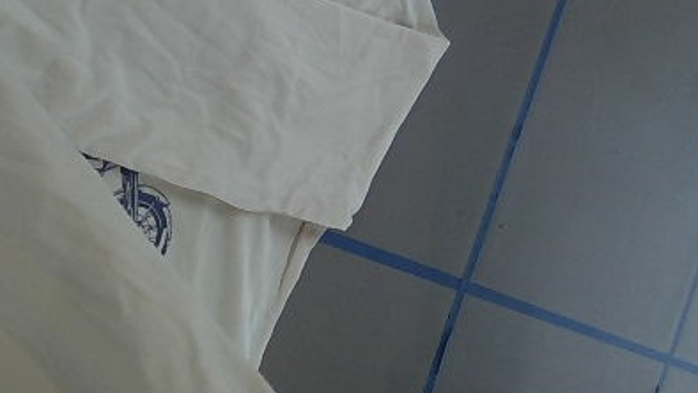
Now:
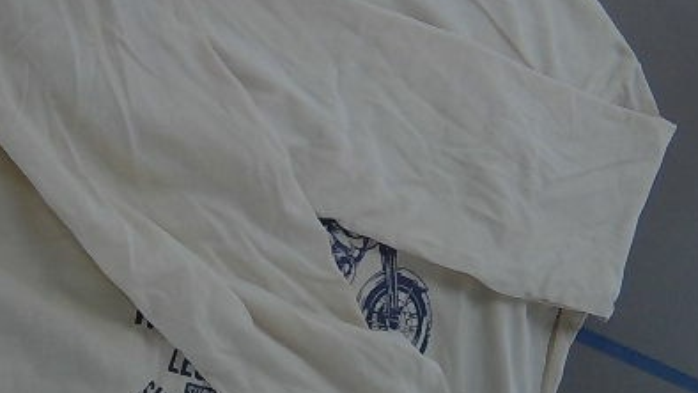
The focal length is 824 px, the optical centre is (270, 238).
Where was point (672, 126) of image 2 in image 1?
[445, 43]
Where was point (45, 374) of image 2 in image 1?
out of view
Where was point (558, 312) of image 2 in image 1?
[302, 222]
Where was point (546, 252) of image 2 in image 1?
[295, 168]
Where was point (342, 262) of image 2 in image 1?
hidden
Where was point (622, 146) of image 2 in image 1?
[390, 63]
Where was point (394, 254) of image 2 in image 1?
[134, 174]
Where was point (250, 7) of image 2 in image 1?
out of view
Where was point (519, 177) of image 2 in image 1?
[276, 97]
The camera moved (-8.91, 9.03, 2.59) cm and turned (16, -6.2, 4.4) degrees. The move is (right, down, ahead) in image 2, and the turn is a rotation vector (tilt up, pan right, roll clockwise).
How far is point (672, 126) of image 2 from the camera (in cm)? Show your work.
In image 1: (445, 43)
Lens distortion: small
Corrected for the turn = (445, 43) rotated by (-16, 6.2, -4.4) degrees = (528, 258)
Disparity in x = 528 - 672 = -144 px
Pixels from centre = 528 - 270 = 258 px
Depth = (focal length * move right - pixels from centre * move ahead) / disparity = (824 * (-8.91) - 258 * 2.59) / (-144) = (-7341.84 - 668.22) / (-144) = -8010.06 / (-144) = 55.6 cm
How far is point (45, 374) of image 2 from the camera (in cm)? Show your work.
In image 1: out of view, so can't triangulate
Depth ~ 33.7 cm
